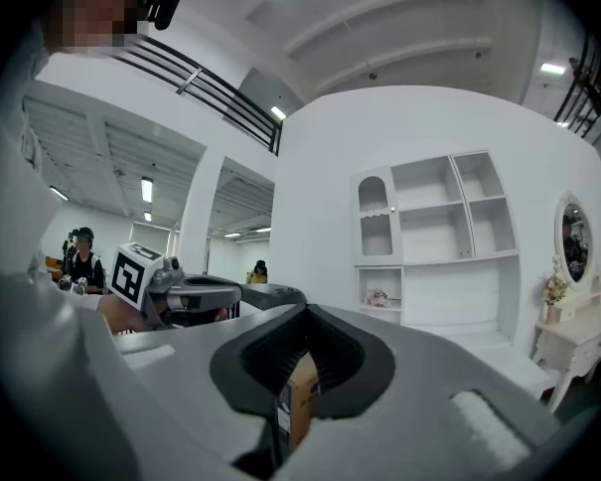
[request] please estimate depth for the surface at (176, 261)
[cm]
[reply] 21.1
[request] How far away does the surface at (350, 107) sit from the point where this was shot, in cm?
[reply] 130.3
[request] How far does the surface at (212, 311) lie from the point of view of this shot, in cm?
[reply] 21.8
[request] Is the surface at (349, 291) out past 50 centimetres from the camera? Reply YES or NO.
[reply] YES
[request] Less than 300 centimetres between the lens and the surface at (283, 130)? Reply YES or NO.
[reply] YES
